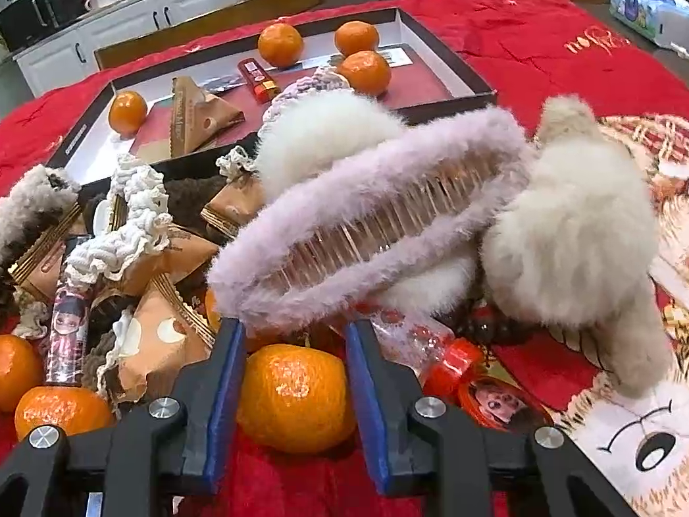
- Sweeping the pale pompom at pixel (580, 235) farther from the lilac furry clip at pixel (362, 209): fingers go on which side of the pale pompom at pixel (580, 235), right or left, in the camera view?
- left
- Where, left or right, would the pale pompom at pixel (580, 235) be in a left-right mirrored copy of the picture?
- left
